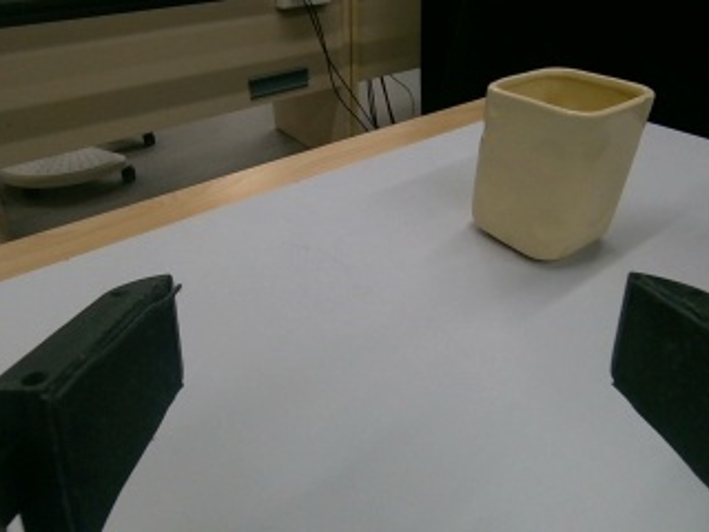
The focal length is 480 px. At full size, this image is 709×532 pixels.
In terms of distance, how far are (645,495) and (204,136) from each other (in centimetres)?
211.0

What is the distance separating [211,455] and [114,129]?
1293 mm

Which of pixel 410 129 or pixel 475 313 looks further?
pixel 410 129

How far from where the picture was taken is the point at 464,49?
1.270 m

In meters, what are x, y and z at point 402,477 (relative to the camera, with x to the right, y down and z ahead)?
(0.021, 0.093, 0.212)

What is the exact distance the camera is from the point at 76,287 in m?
0.319

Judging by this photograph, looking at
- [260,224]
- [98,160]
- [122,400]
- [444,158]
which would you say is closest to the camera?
[122,400]

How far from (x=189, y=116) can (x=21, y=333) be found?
4.011 ft

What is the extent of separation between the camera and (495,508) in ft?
0.657

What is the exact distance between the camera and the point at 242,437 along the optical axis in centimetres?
22.7

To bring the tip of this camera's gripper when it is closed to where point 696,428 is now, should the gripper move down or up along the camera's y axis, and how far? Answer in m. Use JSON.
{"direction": "down", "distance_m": 0.020}

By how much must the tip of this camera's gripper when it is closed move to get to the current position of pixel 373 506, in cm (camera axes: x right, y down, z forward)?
(0.0, 9.4, 8.8)

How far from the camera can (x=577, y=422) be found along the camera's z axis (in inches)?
9.20

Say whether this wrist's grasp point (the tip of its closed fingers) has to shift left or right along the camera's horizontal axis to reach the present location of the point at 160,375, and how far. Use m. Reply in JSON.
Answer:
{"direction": "left", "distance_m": 0.042}

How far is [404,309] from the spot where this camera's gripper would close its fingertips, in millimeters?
190

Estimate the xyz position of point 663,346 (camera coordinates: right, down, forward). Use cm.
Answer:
(5.4, 1.4, 8.4)

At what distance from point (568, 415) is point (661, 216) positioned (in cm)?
23.4

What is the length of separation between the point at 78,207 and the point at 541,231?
5.416 feet

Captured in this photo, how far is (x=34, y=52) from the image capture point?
1077 mm

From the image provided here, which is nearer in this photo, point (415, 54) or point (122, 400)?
point (122, 400)

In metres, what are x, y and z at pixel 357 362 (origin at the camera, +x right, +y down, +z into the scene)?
(0.002, 0.053, 0.265)

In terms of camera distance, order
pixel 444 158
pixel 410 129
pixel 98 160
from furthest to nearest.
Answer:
pixel 98 160 > pixel 410 129 > pixel 444 158

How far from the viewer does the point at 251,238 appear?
36.5 centimetres

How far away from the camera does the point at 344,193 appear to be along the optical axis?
419 mm

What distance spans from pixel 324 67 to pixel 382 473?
1.505 meters

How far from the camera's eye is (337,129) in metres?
1.750

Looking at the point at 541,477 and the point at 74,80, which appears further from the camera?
the point at 74,80
